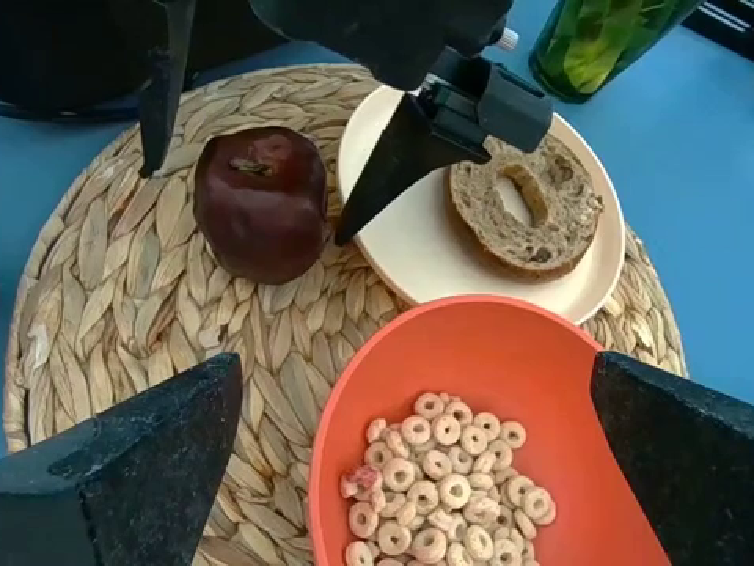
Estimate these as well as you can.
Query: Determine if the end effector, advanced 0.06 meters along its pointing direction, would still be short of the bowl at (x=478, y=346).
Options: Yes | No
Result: Yes
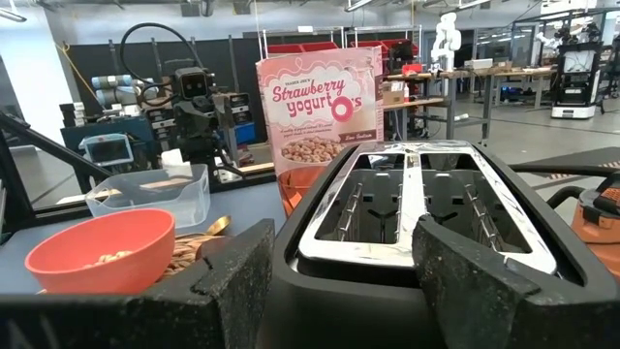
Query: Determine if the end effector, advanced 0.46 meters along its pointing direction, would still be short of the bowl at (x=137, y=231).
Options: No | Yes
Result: No
